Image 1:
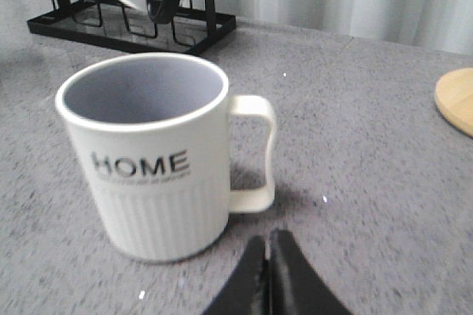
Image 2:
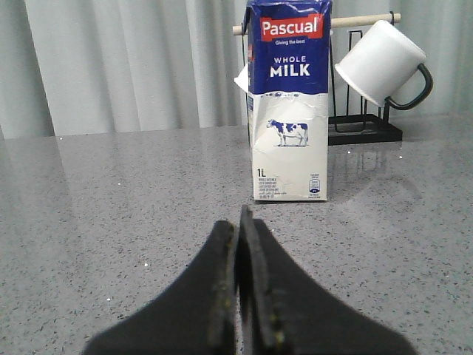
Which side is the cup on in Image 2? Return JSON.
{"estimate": "right"}
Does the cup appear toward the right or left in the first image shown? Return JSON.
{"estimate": "left"}
